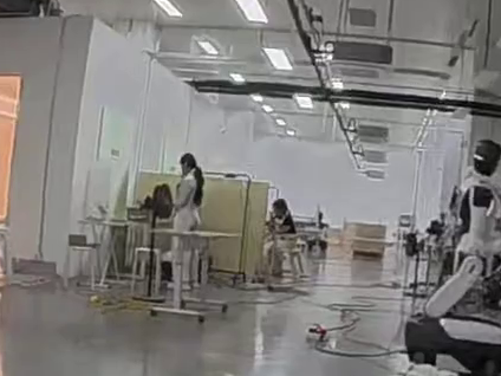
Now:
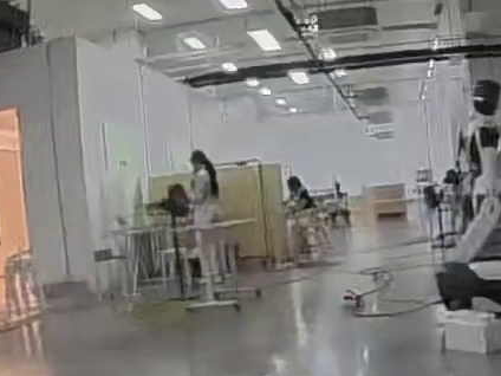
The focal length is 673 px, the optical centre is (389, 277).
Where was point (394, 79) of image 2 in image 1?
[395, 121]
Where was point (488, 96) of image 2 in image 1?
[488, 156]
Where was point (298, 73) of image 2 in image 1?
[303, 97]
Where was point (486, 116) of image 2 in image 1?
[482, 175]
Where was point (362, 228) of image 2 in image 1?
[336, 262]
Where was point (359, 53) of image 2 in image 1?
[367, 89]
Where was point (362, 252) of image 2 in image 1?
[332, 286]
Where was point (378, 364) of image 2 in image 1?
out of view
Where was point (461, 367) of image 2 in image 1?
out of view
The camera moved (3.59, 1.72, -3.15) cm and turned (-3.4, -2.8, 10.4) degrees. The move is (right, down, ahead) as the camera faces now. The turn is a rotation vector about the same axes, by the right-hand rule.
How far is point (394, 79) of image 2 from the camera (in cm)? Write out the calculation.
Match in image 1: (395, 121)
Lens distortion: too large to triangulate
Depth by eye ≈ 726.1 cm
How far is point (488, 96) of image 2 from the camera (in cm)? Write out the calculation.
Match in image 1: (488, 156)
Lens distortion: too large to triangulate
Depth by eye ≈ 433.2 cm
